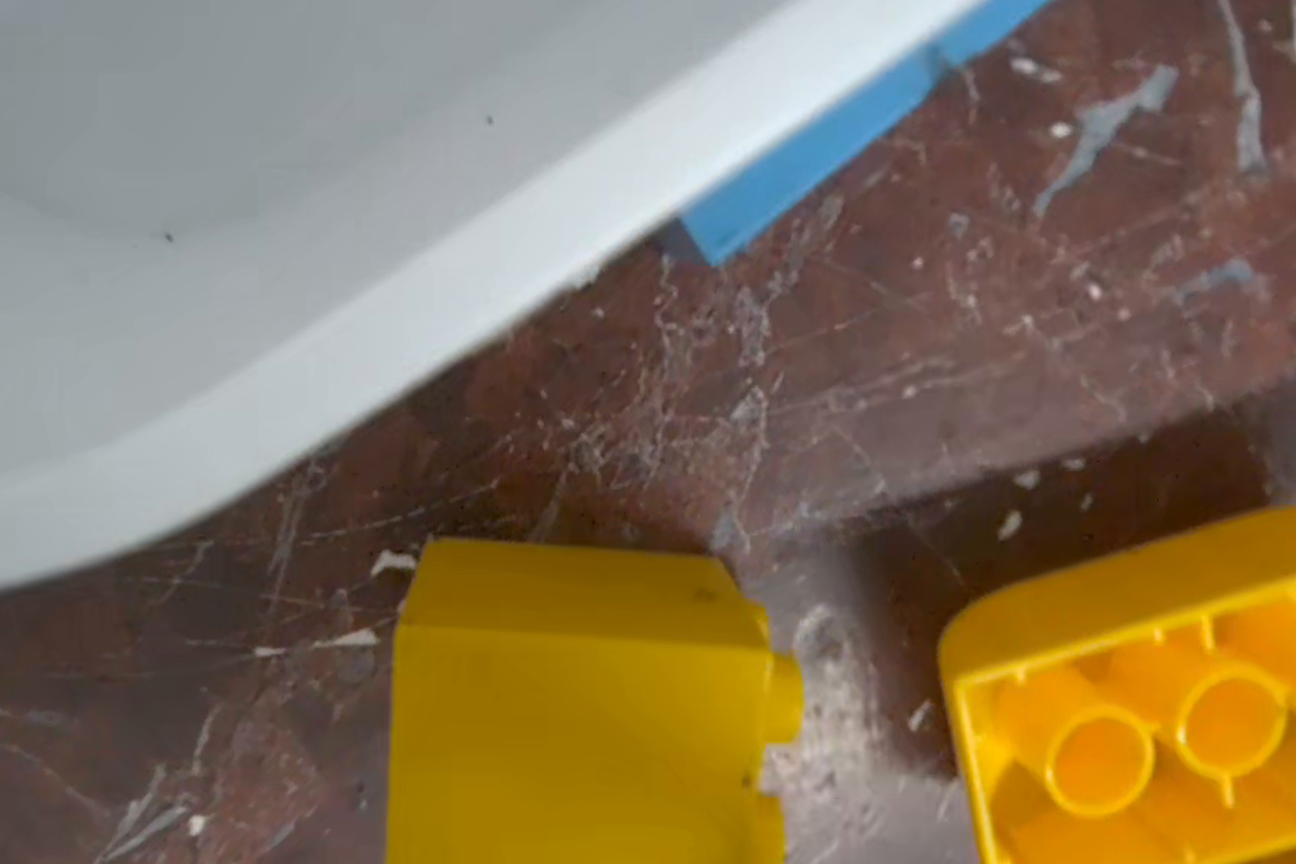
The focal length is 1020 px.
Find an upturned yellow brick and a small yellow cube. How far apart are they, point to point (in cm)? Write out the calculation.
Upturned yellow brick: at (1225, 713), depth ≈ 12.2 cm
Small yellow cube: at (582, 752), depth ≈ 10.6 cm
Gap in the image plane ≈ 7.7 cm
Depth gap = 12.2 − 10.6 = 1.6 cm
Distance = √(gap in the image plane² + depth gap²) = √(7.7² + 1.6²) = 7.9 cm
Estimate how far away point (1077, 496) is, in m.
0.14
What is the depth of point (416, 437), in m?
0.13
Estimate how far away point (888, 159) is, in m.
0.12
